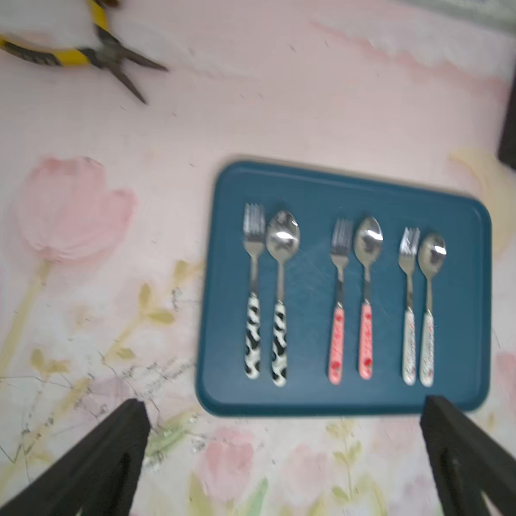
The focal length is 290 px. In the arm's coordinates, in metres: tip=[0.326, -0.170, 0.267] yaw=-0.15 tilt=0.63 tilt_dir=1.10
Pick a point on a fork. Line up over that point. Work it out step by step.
Fork: pixel (253, 212)
Going straight down, the gripper lands at: (238, 325)
Error right in the picture ≈ 0.015 m
Error up in the picture ≈ 0.122 m
Picture right, in the arm's axes = (cos(yaw), sin(yaw)) = (cos(-0.15), sin(-0.15)) = (0.989, -0.149)
Picture up, in the arm's axes = (-sin(yaw), cos(yaw)) = (0.149, 0.989)
Move = error right · picture right + error up · picture up = 0.015 · (0.989, -0.149) + 0.122 · (0.149, 0.989) = (0.033, 0.118) m
Target = tip + move = (0.326, -0.170) + (0.033, 0.118) = (0.359, -0.052) m
Length of the move = √(0.033² + 0.118²) = 0.123 m
Already lined up (within 0.02 m)? 0.123 ≥ 0.02, so no
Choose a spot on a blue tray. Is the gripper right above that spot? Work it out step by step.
Blue tray: pixel (320, 198)
Going straight down, the gripper lands at: (238, 325)
Error right in the picture ≈ 0.099 m
Error up in the picture ≈ 0.143 m
Picture right, in the arm's axes = (cos(yaw), sin(yaw)) = (cos(-0.15), sin(-0.15)) = (0.989, -0.149)
Picture up, in the arm's axes = (-sin(yaw), cos(yaw)) = (0.149, 0.989)
Move = error right · picture right + error up · picture up = 0.099 · (0.989, -0.149) + 0.143 · (0.149, 0.989) = (0.119, 0.127) m
Target = tip + move = (0.326, -0.170) + (0.119, 0.127) = (0.445, -0.043) m
Length of the move = √(0.119² + 0.127²) = 0.174 m
Lined up (within 0.02 m)? 0.174 ≥ 0.02, so no
